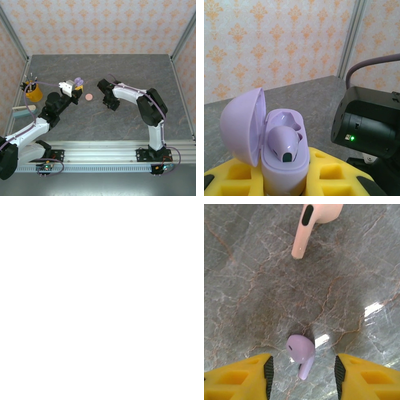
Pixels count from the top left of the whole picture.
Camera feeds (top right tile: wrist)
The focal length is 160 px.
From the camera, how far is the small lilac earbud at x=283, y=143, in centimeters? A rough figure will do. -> 6
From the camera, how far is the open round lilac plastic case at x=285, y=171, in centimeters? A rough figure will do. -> 6
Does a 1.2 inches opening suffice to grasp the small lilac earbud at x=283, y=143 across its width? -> yes
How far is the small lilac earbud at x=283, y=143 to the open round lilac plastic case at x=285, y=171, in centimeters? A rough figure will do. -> 1
